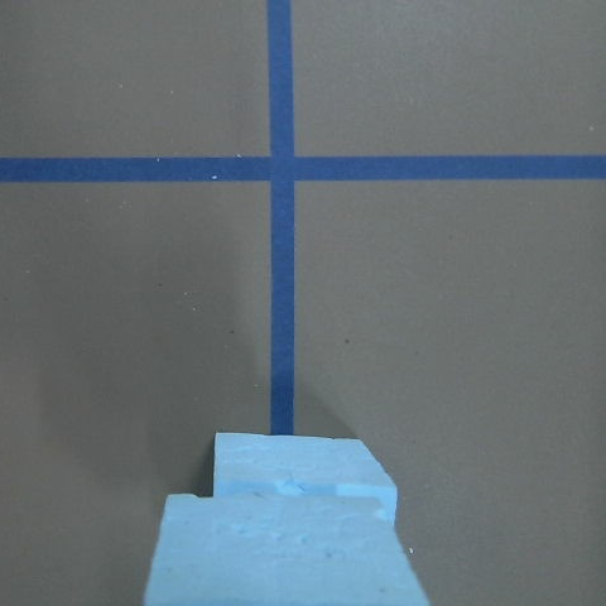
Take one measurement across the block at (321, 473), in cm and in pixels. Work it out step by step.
Real size ≈ 6.5 cm
Edge pixels: (215, 457), (394, 484)
Size in pixels = √((394 − 215)² + (484 − 457)²) = 181 px
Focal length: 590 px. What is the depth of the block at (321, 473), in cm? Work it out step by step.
Distance from the camera = focal length × real size / size in pixels = 590 × 6.5 / 181 = 21.2 cm
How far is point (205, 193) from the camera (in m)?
0.246
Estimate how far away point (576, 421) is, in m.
0.256
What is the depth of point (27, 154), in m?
0.244
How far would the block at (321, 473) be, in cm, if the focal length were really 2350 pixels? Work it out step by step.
Distance from the camera = focal length × real size / size in pixels = 2350 × 6.5 / 181 = 84.4 cm
